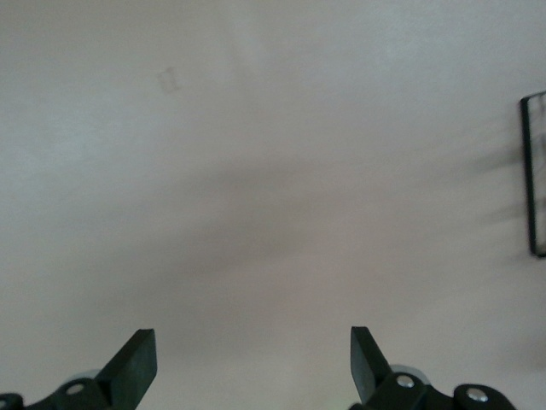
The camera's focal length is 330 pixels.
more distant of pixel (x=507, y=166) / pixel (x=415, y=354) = pixel (x=415, y=354)
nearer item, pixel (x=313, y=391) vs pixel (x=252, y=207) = pixel (x=252, y=207)
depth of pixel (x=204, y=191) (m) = 0.49
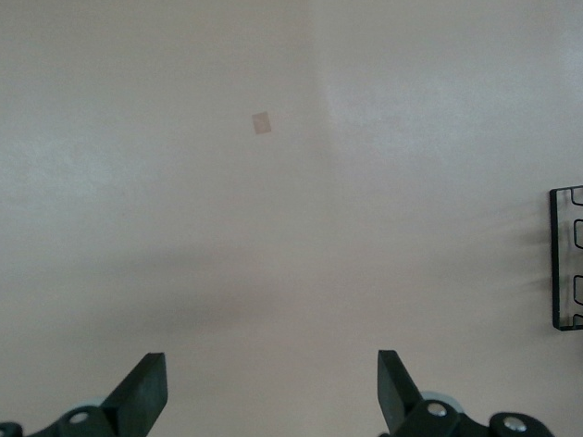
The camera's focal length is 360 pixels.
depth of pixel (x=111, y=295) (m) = 0.56
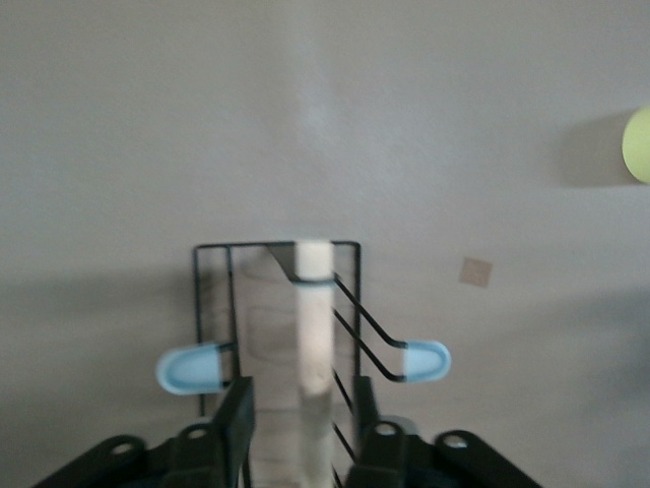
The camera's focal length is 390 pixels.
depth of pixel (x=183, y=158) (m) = 0.30
